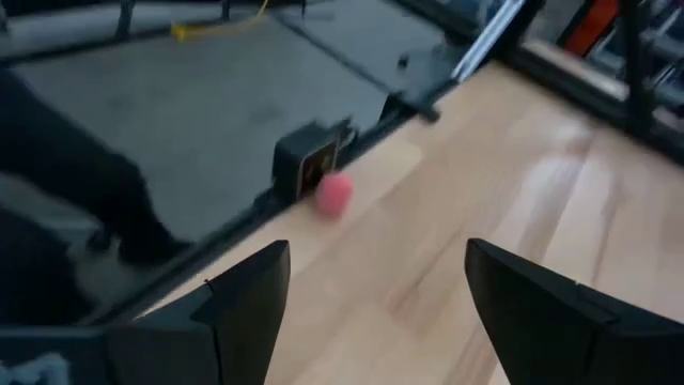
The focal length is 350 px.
(1) Would the pink ball make it through a 5 cm-wide passage?
Solution: Yep.
(2) camera to the pink ball distance pls
Tell me briefly.
Solution: Estimated at 26.8 cm.
